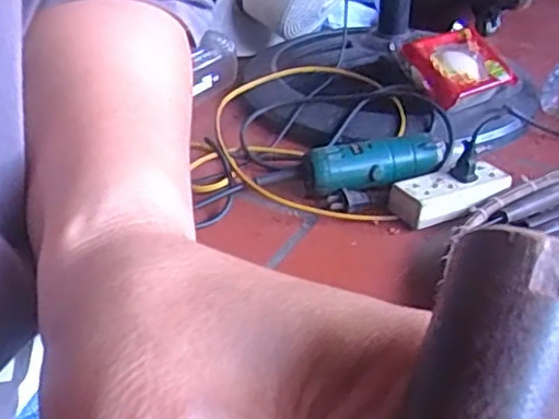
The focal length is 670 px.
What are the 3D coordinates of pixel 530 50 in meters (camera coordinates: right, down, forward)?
(0.424, -0.265, 1.160)

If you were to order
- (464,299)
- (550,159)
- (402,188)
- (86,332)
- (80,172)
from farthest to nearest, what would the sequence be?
(550,159)
(402,188)
(80,172)
(86,332)
(464,299)

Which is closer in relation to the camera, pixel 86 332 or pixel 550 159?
pixel 86 332

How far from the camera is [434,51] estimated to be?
0.830m

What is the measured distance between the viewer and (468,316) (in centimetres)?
8.4

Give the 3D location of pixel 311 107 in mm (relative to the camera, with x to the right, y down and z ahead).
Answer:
(40, -122, 839)

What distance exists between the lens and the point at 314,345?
10.4 centimetres

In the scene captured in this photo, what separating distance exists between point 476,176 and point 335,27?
498 millimetres

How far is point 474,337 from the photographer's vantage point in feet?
0.264

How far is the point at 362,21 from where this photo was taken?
3.815 ft

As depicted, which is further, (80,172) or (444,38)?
(444,38)

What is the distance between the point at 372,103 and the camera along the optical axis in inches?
32.25

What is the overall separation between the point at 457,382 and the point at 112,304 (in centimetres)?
6.0

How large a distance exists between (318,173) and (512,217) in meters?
0.196

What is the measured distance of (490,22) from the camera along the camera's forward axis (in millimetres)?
1113

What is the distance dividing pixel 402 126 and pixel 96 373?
0.729 m

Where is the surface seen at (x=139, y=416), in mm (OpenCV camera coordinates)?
(-20, 29, 92)

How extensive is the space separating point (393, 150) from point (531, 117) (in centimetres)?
23.8

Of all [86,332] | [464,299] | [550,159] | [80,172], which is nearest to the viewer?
[464,299]

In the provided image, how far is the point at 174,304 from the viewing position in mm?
111

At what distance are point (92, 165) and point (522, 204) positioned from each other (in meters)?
0.563

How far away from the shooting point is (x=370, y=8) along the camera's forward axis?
115.1 centimetres

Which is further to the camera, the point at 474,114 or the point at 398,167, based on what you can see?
the point at 474,114
